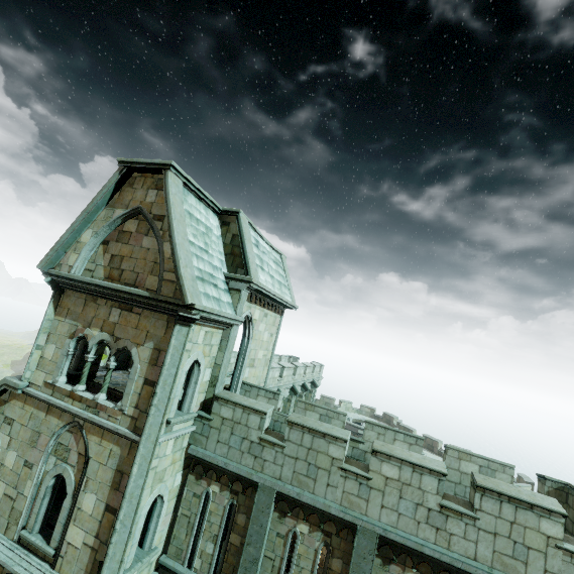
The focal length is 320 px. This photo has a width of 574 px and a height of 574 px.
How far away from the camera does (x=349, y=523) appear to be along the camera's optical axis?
32.1 ft

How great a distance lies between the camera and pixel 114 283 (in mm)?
10737

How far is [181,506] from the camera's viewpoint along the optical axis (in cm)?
1144

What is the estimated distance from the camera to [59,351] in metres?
11.3

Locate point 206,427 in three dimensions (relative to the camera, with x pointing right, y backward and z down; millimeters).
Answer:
(-2889, -11582, 4985)

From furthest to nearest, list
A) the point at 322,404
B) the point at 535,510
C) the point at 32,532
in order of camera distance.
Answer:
1. the point at 322,404
2. the point at 32,532
3. the point at 535,510

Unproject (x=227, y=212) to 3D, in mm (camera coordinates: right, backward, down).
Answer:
(-2572, -13772, -3216)

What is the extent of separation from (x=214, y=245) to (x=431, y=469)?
1048 centimetres

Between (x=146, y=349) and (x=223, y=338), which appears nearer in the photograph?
(x=146, y=349)

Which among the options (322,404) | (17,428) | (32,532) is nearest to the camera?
(32,532)

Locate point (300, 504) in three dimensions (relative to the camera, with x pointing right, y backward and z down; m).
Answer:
(0.40, -10.31, 6.85)

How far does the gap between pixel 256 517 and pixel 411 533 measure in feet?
15.2

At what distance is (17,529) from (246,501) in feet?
23.4

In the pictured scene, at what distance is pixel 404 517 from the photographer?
933 cm

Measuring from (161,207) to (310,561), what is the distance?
1216cm

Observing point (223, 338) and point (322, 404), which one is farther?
point (322, 404)

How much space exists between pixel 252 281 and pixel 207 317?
106 inches

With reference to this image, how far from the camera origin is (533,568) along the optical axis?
832cm

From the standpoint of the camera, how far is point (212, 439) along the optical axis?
1142cm

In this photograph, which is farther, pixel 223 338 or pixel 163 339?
pixel 223 338

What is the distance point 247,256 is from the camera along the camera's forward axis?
42.8 ft

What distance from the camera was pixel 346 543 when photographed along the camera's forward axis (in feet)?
32.1

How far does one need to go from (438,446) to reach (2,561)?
38640 mm
